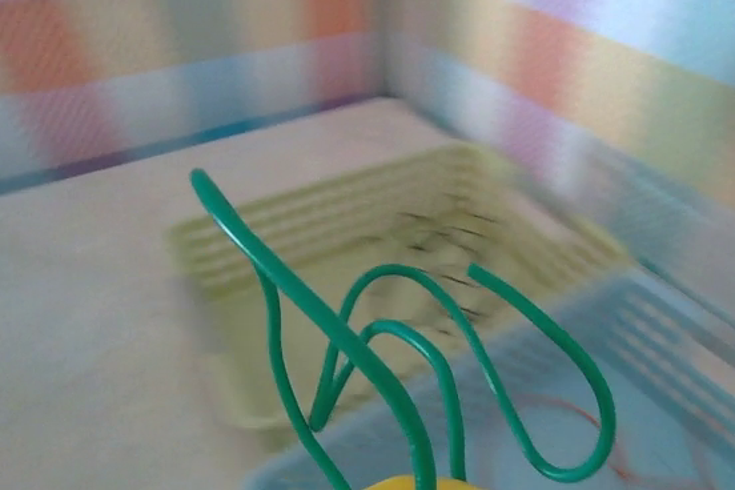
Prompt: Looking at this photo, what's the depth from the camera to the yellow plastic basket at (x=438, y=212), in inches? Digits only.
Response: 20.5

